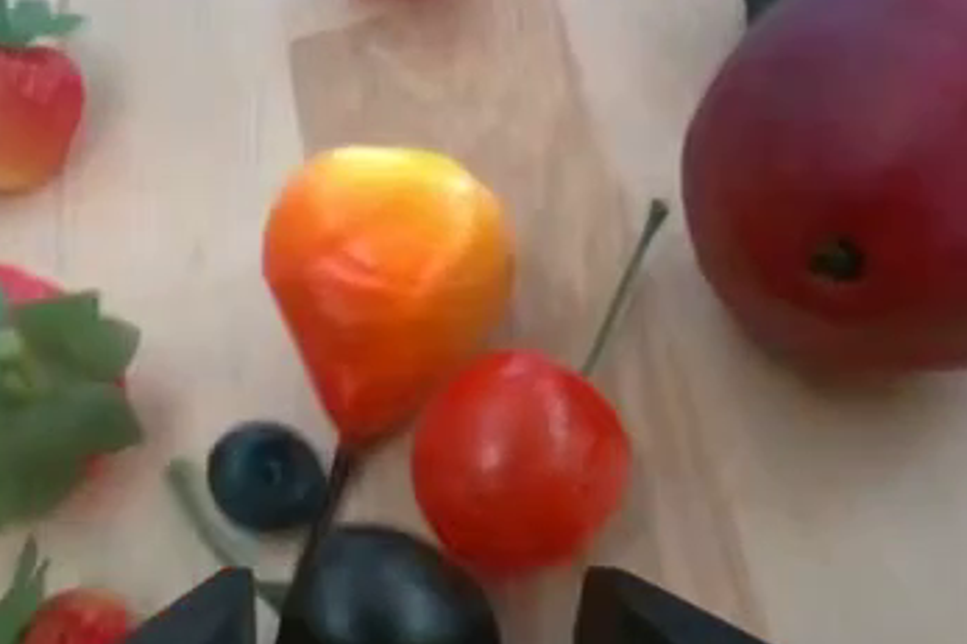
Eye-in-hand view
From the fingertips, the distance to the large red round fruit seen at (932, 149) comes to 70 millimeters.
Of the dark cherry seen at (383, 625) and the orange-yellow fruit seen at (385, 260), the manipulator's fingertips sit nearer to the dark cherry.
In the tool frame, the up-or-down offset from the tool line to the blueberry seen at (268, 472) is 12 millimeters up.
Along where the gripper points, the separation between its tips and the blueberry seen at (268, 472) is 14 millimeters.
The end effector points straight at the red cherry seen at (519, 464) after shifting 9 millimeters right and 19 millimeters up.
The off-center distance of the blueberry seen at (268, 472) from the gripper centerline is 21 millimeters left.
